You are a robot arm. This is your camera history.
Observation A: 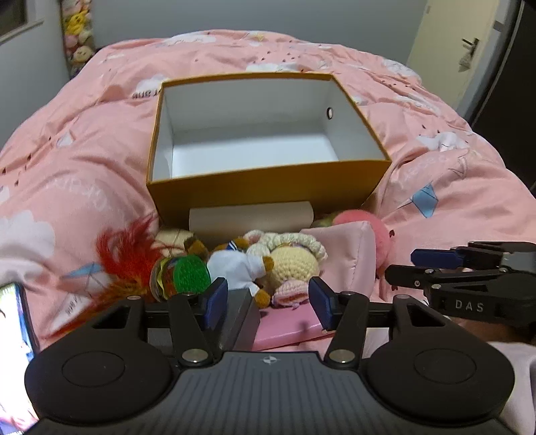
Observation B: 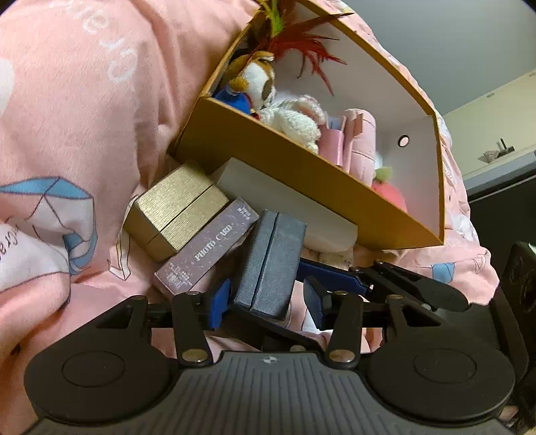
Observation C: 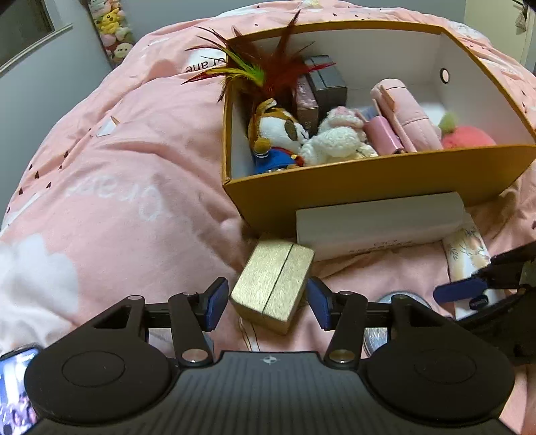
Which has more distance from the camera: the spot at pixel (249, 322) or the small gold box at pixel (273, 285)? spot at pixel (249, 322)
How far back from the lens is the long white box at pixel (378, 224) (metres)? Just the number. 0.185
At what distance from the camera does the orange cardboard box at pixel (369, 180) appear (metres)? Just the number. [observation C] 0.161
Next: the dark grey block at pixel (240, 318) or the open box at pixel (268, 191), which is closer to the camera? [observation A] dark grey block
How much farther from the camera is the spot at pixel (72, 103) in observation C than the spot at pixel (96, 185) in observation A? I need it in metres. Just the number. 0.887
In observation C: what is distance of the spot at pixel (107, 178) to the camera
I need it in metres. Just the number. 0.150
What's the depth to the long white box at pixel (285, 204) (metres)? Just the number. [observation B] 0.213
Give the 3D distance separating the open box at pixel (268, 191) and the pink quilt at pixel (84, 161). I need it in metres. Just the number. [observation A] 0.239
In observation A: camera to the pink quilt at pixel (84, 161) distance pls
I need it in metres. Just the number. 0.241
